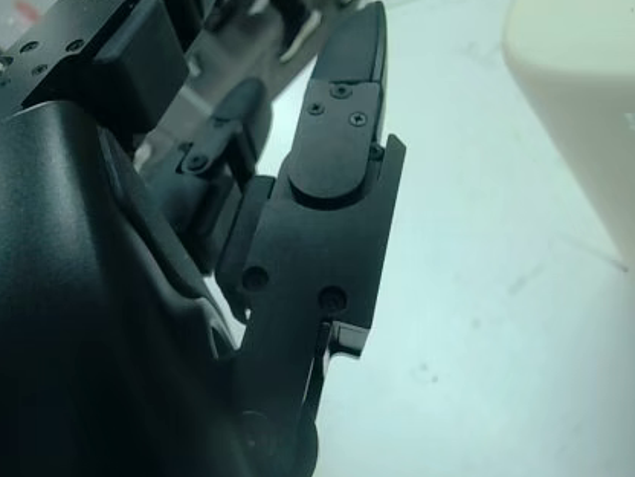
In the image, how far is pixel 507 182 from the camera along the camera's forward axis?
0.901 ft

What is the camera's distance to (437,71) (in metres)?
0.354

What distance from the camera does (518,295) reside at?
0.243 m

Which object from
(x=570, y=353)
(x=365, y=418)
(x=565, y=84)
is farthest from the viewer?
(x=365, y=418)

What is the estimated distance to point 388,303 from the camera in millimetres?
288

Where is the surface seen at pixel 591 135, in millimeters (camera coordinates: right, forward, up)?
(69, 128, 27)

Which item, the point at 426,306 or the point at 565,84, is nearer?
the point at 565,84

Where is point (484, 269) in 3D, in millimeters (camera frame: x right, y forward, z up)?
(87, 259, -16)

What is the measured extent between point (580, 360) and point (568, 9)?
15.2cm

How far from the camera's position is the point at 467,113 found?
31.6cm

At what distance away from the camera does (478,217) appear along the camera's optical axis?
0.906 feet

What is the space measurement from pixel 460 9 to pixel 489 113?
0.116 metres

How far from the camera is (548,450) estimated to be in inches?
8.16

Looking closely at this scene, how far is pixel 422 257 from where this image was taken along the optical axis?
28.8 centimetres

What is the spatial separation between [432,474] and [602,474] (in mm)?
69

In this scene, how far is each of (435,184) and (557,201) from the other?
2.86 inches

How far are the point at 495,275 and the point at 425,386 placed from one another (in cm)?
6.8

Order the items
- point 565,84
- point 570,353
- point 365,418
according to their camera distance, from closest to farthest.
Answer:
point 565,84, point 570,353, point 365,418

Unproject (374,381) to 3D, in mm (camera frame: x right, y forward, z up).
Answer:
(32, 271, -81)

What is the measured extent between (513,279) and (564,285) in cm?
2.2

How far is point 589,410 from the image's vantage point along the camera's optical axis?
205mm

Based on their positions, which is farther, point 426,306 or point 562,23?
point 426,306
